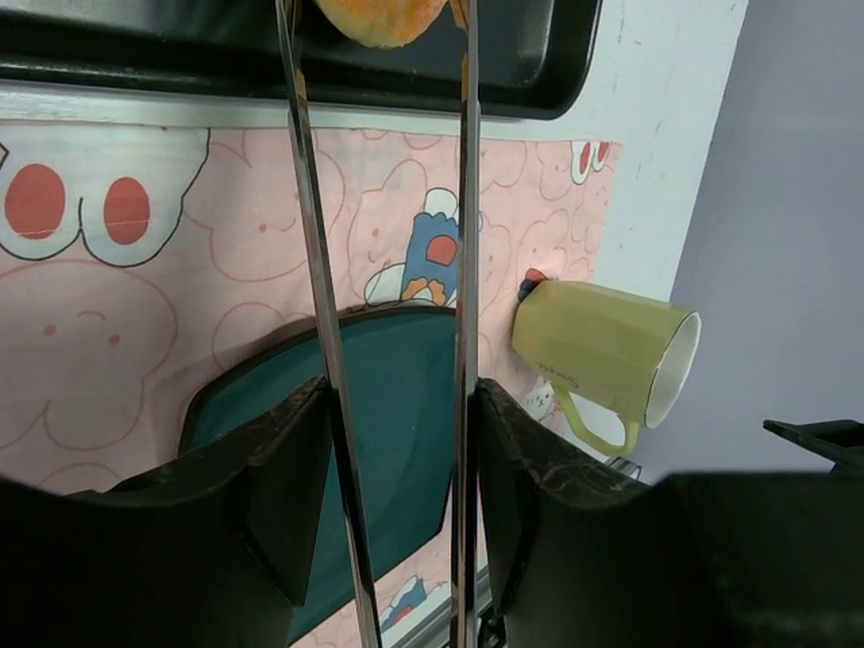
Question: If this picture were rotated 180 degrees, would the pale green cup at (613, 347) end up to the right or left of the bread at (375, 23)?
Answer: left

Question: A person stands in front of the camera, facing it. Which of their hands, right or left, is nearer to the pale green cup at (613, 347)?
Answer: left

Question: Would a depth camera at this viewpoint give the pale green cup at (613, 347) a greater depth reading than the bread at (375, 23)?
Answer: yes

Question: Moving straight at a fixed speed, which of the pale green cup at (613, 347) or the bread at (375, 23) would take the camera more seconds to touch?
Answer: the pale green cup

